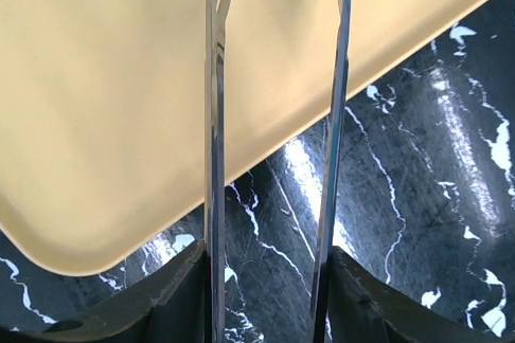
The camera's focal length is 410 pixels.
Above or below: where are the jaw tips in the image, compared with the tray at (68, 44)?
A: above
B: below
B
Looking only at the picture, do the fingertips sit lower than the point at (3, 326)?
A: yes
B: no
B
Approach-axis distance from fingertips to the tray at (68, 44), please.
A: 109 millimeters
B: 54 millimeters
A
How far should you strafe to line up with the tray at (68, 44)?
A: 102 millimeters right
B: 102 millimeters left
B
